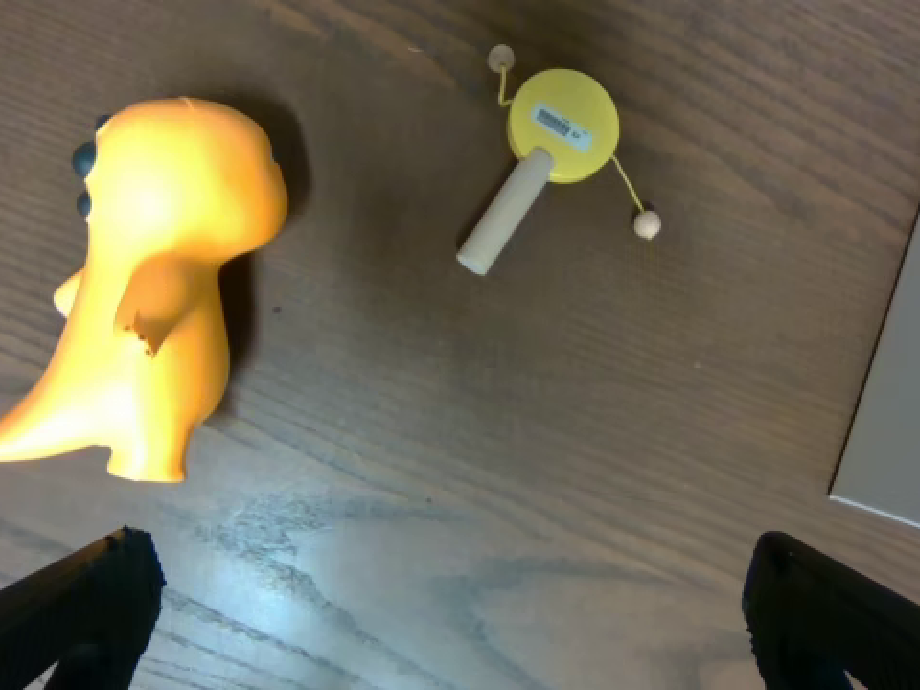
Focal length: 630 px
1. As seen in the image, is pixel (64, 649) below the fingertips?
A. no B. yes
B. yes
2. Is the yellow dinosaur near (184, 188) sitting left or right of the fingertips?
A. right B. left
B. left
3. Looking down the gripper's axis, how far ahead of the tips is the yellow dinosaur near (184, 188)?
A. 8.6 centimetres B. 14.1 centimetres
B. 14.1 centimetres
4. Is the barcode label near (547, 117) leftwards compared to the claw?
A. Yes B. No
B. No
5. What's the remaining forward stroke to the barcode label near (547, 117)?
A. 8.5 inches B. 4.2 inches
A. 8.5 inches
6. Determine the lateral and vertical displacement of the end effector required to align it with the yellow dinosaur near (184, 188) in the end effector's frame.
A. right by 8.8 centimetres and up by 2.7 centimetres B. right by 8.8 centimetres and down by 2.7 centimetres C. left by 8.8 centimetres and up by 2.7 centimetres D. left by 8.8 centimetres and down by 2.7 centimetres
C. left by 8.8 centimetres and up by 2.7 centimetres
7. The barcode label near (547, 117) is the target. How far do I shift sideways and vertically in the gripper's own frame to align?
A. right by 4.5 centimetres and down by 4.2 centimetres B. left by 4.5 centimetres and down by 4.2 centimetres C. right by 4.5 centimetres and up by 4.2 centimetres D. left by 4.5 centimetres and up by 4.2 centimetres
C. right by 4.5 centimetres and up by 4.2 centimetres
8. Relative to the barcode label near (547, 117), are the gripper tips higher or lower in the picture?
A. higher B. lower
B. lower
